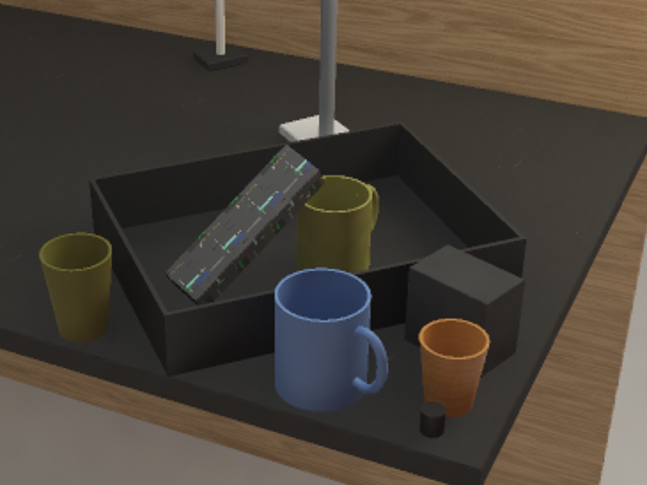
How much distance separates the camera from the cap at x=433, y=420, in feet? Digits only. 4
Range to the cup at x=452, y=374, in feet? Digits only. 4
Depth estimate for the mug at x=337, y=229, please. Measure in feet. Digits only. 4
